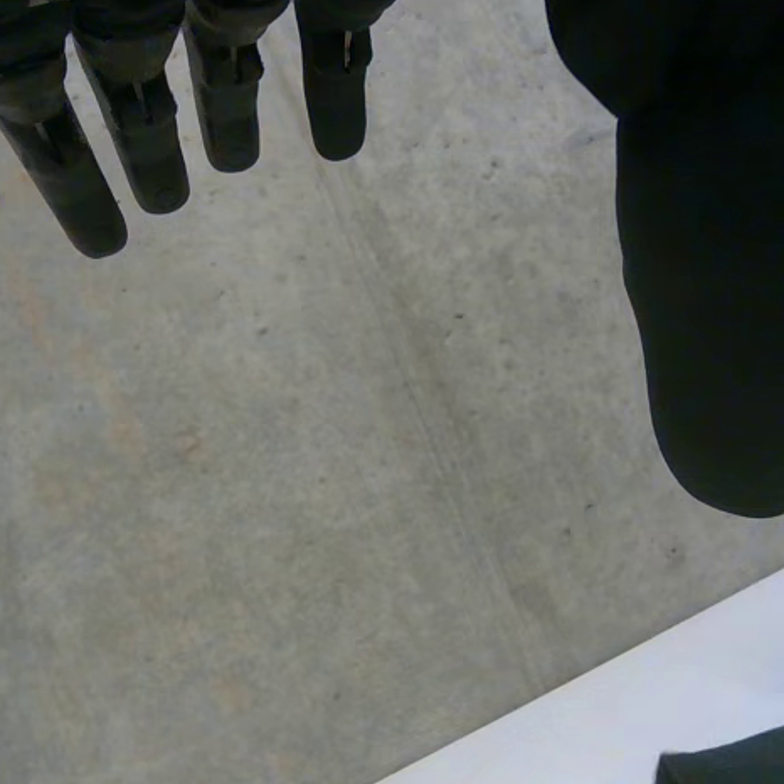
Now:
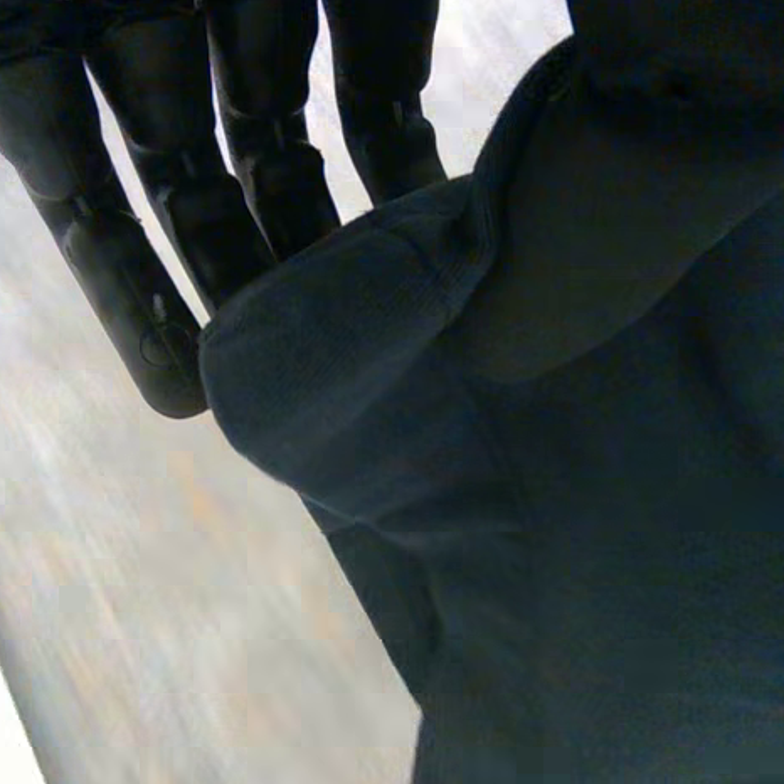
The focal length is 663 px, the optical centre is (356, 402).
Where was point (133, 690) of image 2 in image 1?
out of view
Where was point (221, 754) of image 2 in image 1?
[20, 516]
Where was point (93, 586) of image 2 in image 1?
out of view
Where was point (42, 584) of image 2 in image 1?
out of view
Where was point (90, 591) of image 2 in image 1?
out of view
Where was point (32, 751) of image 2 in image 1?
out of view
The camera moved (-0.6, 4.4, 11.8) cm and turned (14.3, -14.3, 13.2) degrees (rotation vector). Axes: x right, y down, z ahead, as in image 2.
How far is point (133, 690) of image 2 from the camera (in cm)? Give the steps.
Match in image 1: out of view, so can't triangulate
Depth ≈ 57.0 cm
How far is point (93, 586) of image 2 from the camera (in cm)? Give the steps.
Match in image 1: out of view, so can't triangulate
Depth ≈ 60.3 cm
